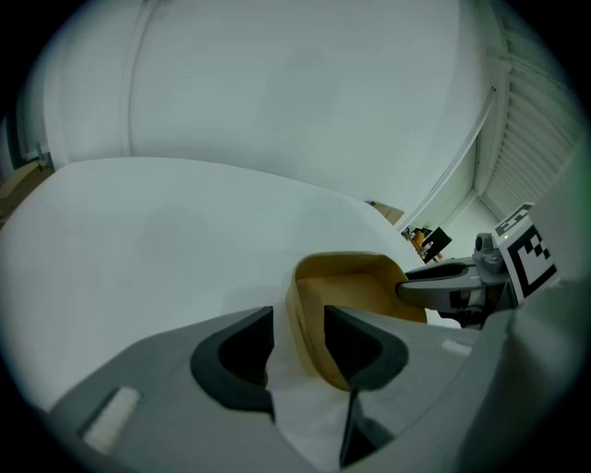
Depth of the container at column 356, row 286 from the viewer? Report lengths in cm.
Somewhere near 14.5 cm.
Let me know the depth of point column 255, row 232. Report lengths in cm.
19.5 cm from the camera.
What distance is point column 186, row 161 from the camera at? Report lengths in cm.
Roughly 26.2 cm.
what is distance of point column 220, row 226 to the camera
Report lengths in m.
Close to 0.179 m.
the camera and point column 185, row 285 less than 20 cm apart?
Yes
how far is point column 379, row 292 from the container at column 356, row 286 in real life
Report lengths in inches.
Estimated: 1.3 in.
